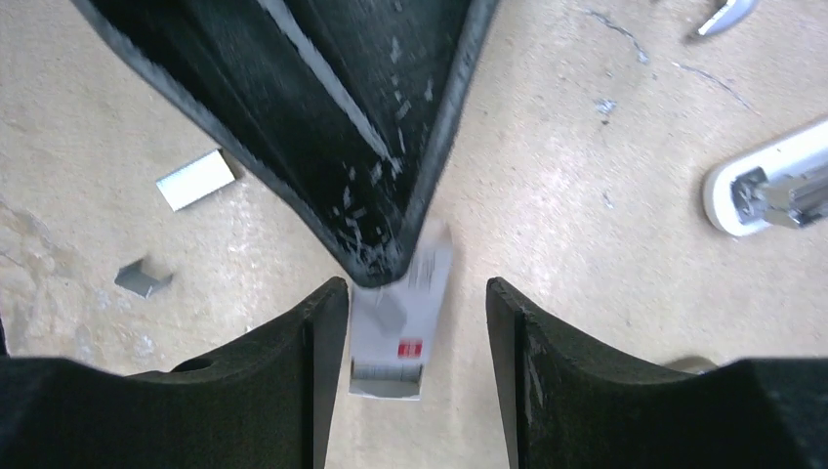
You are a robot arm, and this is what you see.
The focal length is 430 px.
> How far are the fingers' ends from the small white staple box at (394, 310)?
approx 0.012 meters
